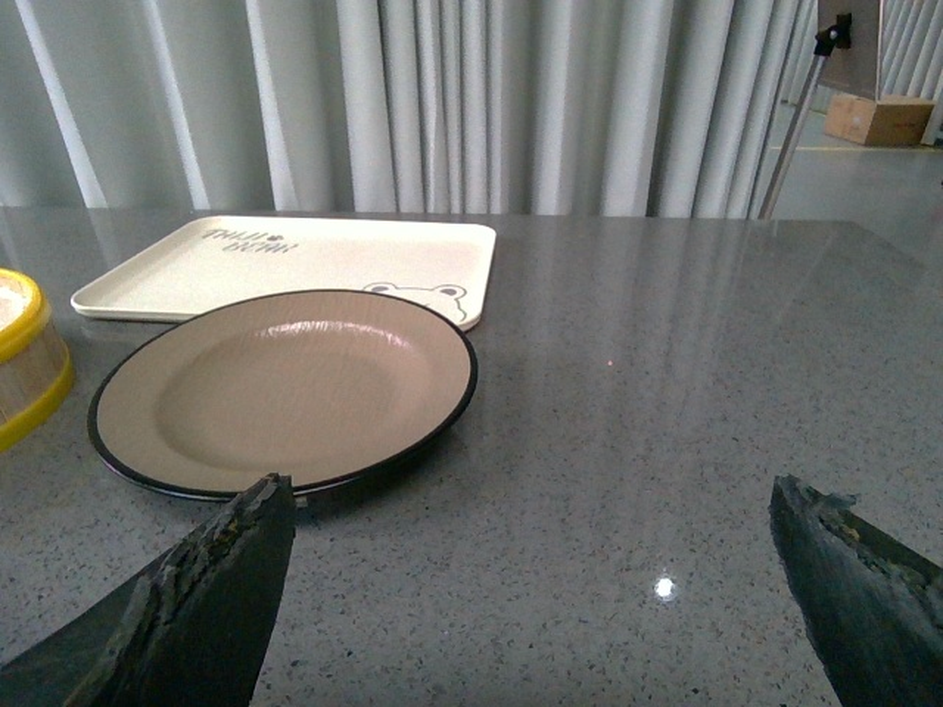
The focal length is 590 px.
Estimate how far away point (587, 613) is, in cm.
26.4
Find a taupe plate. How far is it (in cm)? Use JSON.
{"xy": [318, 386], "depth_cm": 39.0}
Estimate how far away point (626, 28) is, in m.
0.684
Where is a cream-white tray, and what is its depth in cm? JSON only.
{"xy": [217, 261], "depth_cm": 63.1}
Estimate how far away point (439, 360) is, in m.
0.379
